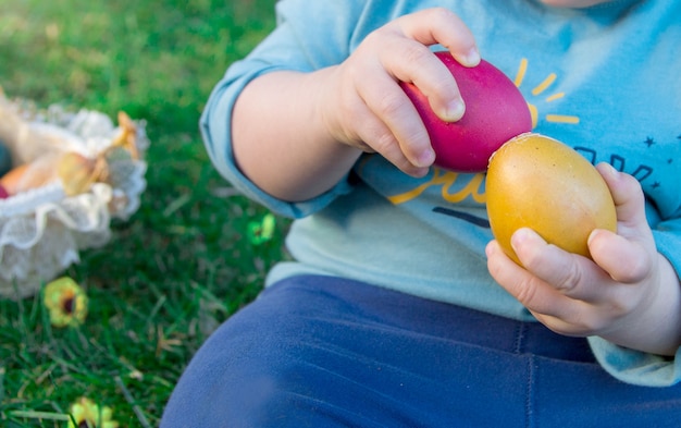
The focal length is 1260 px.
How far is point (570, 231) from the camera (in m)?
0.412
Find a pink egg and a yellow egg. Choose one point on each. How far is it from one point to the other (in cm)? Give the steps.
Pink egg: pixel (478, 119), depth: about 43.5 cm
Yellow egg: pixel (546, 194), depth: about 41.5 cm
Difference across the image: about 3.3 cm
Depth difference = 43.5 - 41.5 = 2.0 cm
Distance = sqrt(difference across the image^2 + depth difference^2) = sqrt(3.3^2 + 2.0^2) = 3.9 cm
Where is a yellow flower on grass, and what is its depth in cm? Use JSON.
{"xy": [65, 302], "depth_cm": 63.2}
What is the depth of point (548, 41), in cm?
53.4
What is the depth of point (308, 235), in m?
0.595
